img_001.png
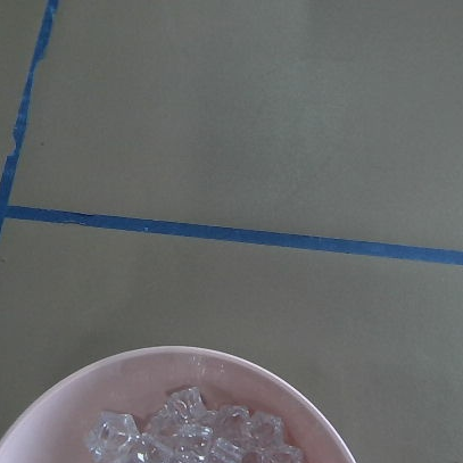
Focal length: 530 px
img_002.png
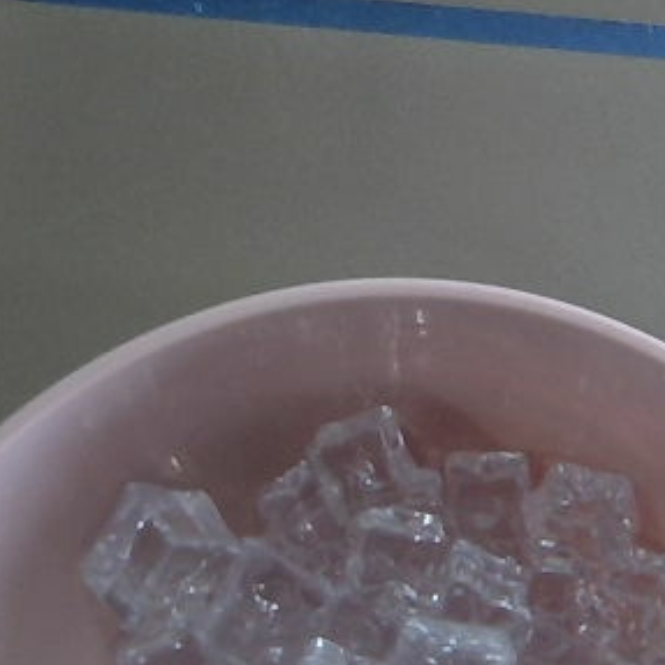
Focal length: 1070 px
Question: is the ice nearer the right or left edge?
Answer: Right.

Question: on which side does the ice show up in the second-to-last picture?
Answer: Left.

